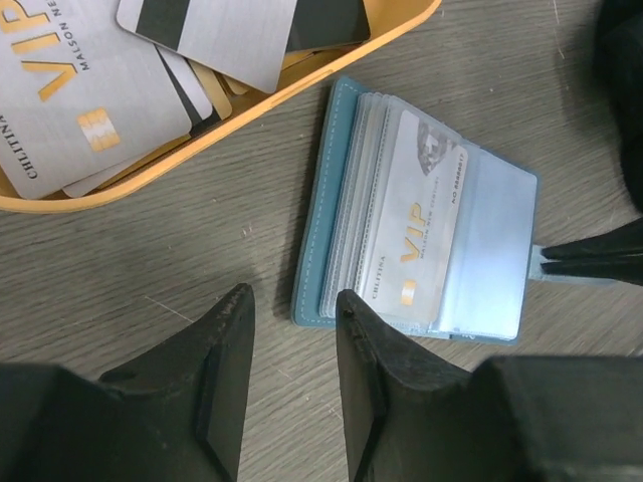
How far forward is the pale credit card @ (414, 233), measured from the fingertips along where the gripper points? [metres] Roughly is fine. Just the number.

0.04

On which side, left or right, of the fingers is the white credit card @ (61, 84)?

left

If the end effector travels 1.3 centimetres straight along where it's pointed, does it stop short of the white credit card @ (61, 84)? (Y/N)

Y.

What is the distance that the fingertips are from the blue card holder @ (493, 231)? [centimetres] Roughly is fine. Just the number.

13

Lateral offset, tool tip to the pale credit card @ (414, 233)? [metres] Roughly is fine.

0.05 to the right

